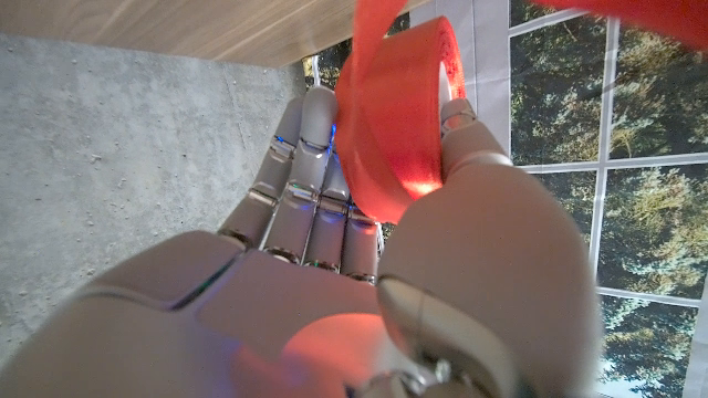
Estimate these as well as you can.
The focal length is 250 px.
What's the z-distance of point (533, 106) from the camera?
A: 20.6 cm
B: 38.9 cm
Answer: B: 38.9 cm
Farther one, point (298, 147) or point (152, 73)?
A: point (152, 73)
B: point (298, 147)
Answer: A: point (152, 73)
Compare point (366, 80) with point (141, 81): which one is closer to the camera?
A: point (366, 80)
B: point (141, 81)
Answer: A: point (366, 80)
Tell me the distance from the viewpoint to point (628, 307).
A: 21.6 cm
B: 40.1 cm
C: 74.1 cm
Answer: B: 40.1 cm
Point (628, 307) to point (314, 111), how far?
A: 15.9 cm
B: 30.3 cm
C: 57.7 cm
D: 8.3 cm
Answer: C: 57.7 cm
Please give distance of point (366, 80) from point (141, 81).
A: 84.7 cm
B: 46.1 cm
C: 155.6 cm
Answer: B: 46.1 cm
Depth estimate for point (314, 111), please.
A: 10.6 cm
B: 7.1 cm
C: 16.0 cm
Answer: A: 10.6 cm
